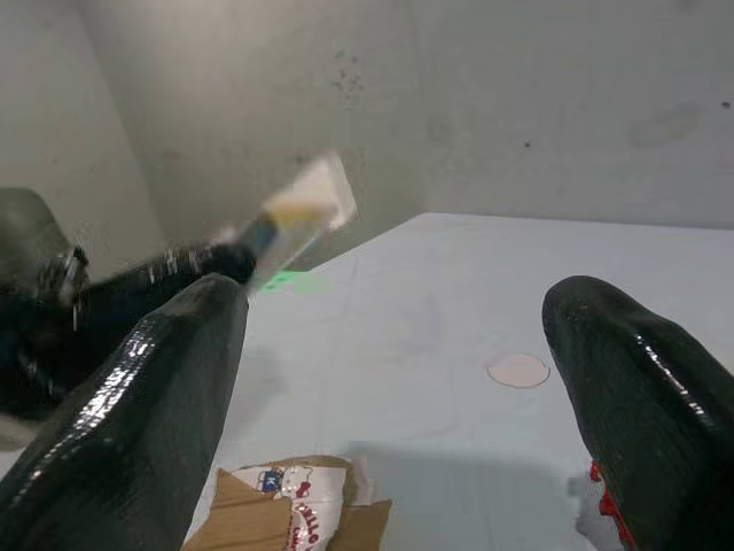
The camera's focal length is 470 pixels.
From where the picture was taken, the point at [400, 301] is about fifty-six centimetres away.
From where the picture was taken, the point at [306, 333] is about fifty-three centimetres away.
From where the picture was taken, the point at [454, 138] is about eighty-five centimetres away.
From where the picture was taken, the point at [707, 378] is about six centimetres away.
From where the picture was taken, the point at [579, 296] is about nine centimetres away.
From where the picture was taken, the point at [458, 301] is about fifty-four centimetres away.
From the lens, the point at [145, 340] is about seven centimetres away.
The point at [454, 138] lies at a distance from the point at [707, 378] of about eighty-four centimetres.
